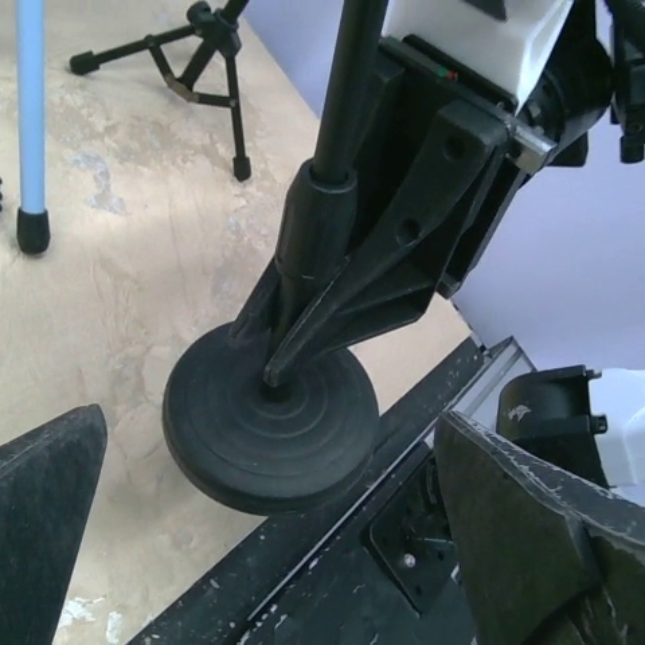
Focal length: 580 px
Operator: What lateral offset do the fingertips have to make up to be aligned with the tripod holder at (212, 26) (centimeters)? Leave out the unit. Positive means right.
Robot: -6.2
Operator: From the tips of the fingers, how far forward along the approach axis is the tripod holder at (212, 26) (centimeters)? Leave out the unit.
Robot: 41.2
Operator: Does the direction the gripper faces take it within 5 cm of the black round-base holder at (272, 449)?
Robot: no
